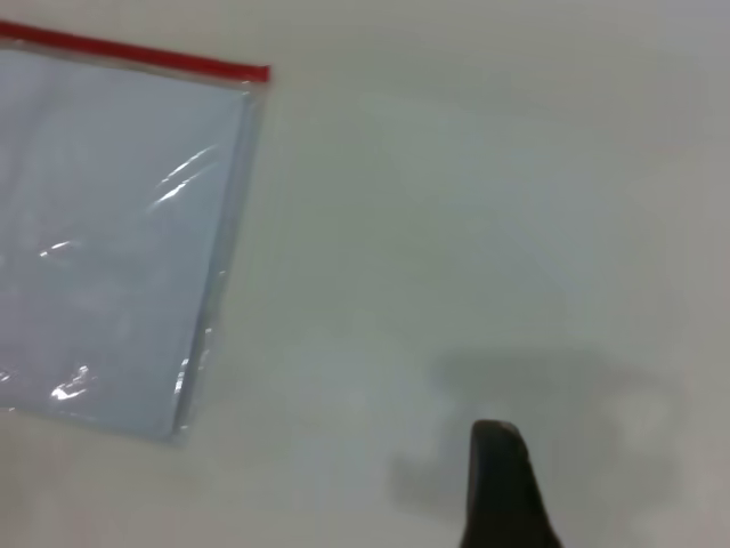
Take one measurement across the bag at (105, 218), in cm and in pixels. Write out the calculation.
Physical span: about 24.1 cm
Endpoints: (70, 420), (136, 45)
Span in the image = sqrt((136 - 70)^2 + (420 - 45)^2) = 381 px
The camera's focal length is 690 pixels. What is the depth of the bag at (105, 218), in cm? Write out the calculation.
Depth = focal length * physical span / span in the image = 690 * 24.1 / 381 = 43.6 cm
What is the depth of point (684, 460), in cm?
40.1
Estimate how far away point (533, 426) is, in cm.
40.8
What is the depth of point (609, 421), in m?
0.406
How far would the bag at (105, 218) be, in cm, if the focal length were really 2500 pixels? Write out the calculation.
Depth = focal length * physical span / span in the image = 2500 * 24.1 / 381 = 158.1 cm
